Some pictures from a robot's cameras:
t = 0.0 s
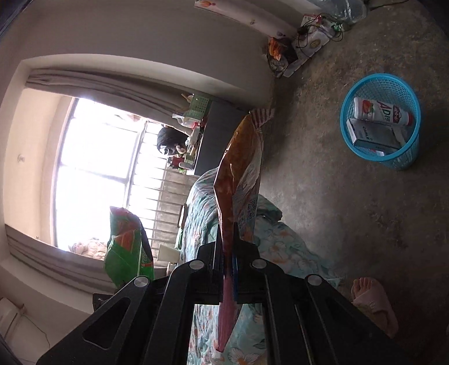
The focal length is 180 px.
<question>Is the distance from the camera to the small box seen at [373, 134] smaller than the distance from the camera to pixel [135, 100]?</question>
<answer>yes</answer>
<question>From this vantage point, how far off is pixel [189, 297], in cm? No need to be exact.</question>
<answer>6</answer>
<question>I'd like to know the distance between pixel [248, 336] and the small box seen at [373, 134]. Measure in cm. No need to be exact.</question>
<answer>53</answer>
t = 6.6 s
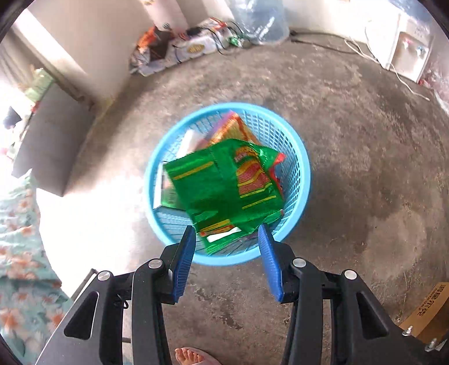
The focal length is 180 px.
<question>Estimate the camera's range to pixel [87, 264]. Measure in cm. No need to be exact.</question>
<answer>51</answer>
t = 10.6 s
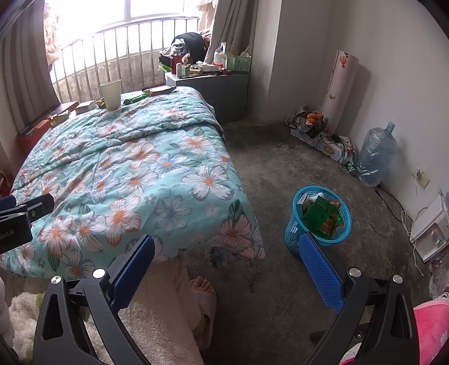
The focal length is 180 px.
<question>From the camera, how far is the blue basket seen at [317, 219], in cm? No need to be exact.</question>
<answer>59</answer>
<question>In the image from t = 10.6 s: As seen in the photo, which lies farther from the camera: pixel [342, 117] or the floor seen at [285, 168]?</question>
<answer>pixel [342, 117]</answer>
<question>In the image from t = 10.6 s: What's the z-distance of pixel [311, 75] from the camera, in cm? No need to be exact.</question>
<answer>125</answer>
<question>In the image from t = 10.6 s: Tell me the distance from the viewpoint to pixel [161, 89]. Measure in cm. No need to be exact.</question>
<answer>52</answer>
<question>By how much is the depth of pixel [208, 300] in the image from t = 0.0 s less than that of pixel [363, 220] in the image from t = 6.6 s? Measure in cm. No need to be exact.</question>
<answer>26</answer>
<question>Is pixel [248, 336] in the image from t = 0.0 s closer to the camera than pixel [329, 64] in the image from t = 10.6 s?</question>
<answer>yes</answer>
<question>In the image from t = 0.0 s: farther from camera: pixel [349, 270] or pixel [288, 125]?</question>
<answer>pixel [288, 125]</answer>
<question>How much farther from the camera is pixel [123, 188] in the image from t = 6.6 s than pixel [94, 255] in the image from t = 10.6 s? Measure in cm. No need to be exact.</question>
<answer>38</answer>
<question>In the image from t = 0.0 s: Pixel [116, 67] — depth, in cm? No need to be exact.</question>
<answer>102</answer>
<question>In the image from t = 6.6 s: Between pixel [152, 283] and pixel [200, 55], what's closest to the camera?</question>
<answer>pixel [152, 283]</answer>
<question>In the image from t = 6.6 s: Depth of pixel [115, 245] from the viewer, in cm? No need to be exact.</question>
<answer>50</answer>
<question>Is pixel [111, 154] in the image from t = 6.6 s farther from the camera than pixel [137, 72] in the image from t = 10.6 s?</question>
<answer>no</answer>
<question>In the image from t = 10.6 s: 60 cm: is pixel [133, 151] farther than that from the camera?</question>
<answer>no</answer>
